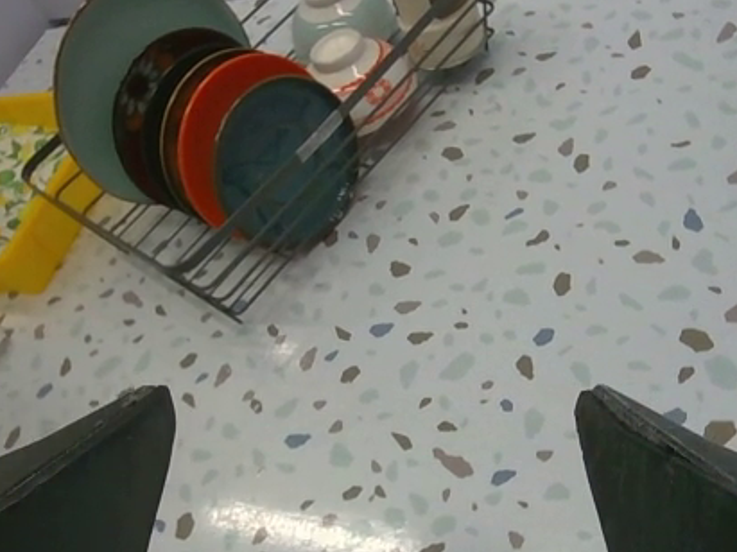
Let me know the depth of point (409, 316). Answer in cm. Number only.
53.0
Could you check which is nearer to the camera, point (492, 310) or point (698, 65)?
point (492, 310)
Which of these two is further from the camera: point (15, 483), point (133, 104)?
point (133, 104)
What's the z-distance of point (332, 339) from the camera, in cm? Number only.
54.0
I want to know how far point (133, 104) is from point (409, 316). Answer in cm. Number only.
28.0
Range to point (110, 137), in cm? Number only.
58.8
What distance is there between point (15, 483) and point (698, 65), in cm? Number only.
62.9
Determine the distance from point (492, 310) to point (110, 137). Answer in cm. Number only.
34.2
